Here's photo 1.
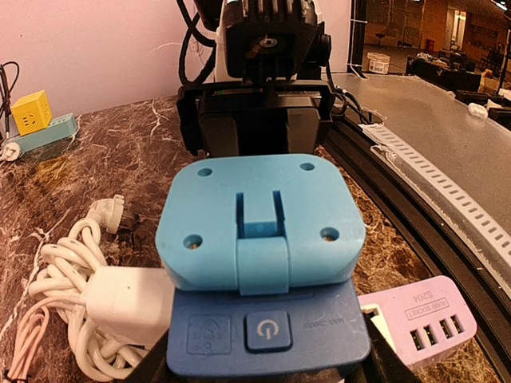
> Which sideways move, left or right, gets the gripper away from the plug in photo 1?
right
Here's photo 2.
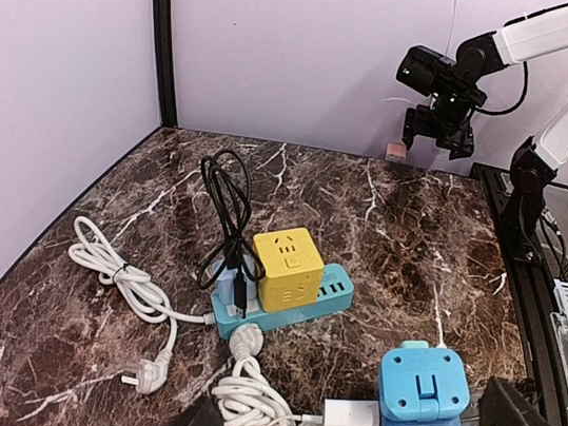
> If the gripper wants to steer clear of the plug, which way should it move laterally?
right
